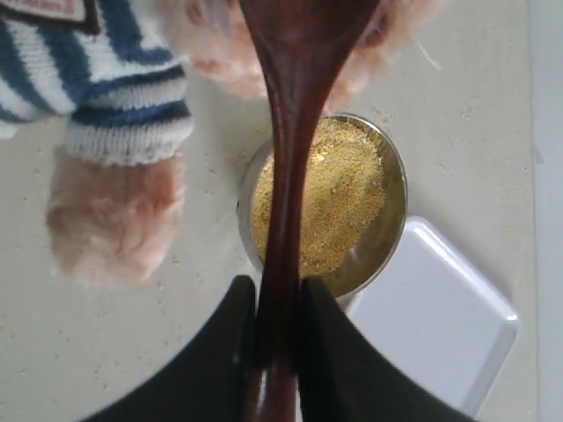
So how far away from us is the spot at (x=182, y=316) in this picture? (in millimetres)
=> 333 mm.
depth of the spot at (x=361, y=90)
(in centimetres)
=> 39 cm.
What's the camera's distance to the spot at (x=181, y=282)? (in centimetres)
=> 33 cm.
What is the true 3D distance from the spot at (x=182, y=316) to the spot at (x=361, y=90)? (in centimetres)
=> 24 cm.
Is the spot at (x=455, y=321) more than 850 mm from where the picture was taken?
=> Nope.
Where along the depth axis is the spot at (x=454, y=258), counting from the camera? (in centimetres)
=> 47 cm.
